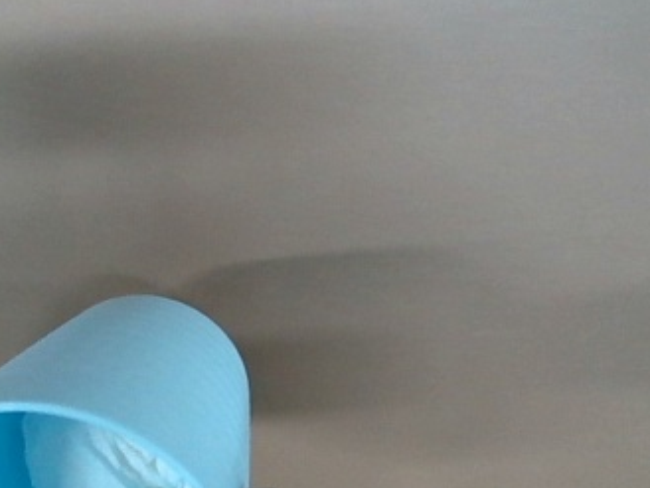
The depth of the point at (34,315) is 24 centimeters.
The depth of the point at (299,111) is 22 centimeters.
The depth of the point at (643,487) is 27 centimeters.
The depth of the point at (384,291) is 24 centimeters.
